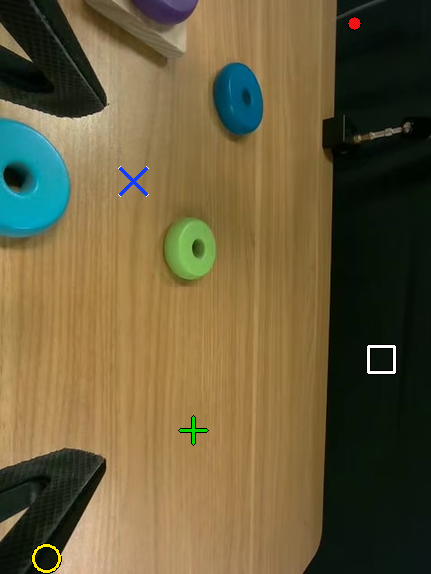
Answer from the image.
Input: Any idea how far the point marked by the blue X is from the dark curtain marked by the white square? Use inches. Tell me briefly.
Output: It comes to 22.4 inches.
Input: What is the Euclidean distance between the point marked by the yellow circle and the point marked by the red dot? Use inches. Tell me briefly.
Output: 34.4 inches or so.
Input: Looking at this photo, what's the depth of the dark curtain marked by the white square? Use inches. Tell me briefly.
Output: It's about 25.2 inches away.
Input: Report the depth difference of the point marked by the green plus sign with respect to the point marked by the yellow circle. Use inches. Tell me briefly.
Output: Looks like 10.7 inches.
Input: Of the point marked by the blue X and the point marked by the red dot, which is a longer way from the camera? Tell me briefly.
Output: The point marked by the red dot, by depth.
